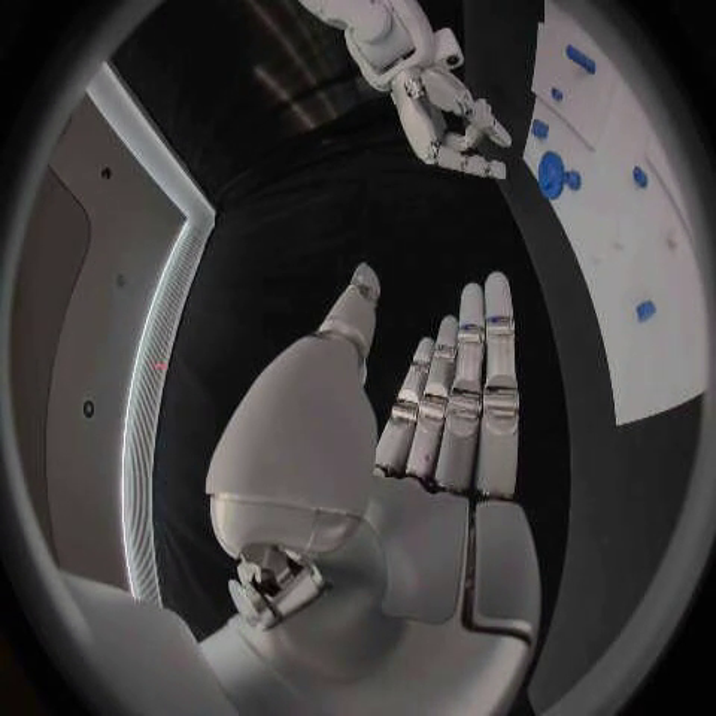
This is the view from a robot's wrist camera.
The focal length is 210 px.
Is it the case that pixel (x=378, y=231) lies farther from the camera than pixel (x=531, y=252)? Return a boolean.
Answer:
true
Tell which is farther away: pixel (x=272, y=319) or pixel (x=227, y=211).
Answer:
pixel (x=227, y=211)
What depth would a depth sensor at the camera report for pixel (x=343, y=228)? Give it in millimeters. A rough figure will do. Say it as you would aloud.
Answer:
eight hundred twenty-one millimetres
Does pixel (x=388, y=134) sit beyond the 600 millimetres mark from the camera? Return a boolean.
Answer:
true
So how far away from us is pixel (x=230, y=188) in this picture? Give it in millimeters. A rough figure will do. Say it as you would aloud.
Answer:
one thousand twenty-seven millimetres
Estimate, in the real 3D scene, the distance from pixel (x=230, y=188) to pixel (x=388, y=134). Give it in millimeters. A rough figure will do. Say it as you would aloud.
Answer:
one thousand eighty-seven millimetres
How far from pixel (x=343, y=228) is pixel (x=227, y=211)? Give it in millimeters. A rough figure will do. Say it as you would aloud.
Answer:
one thousand fifty-eight millimetres
